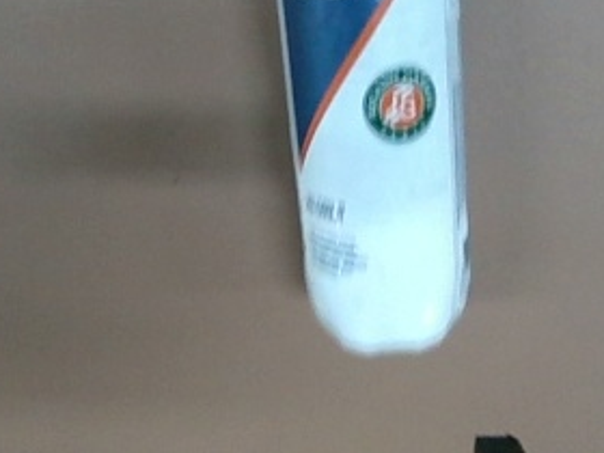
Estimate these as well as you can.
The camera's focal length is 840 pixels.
Looking at the spot at pixel x=523, y=309 and the spot at pixel x=447, y=61, the one further back is the spot at pixel x=523, y=309.
Going straight from the spot at pixel x=152, y=253 to the spot at pixel x=7, y=169 covers 8.3 cm.
Relative to the camera, the spot at pixel x=152, y=253 sits at a depth of 42.6 cm.
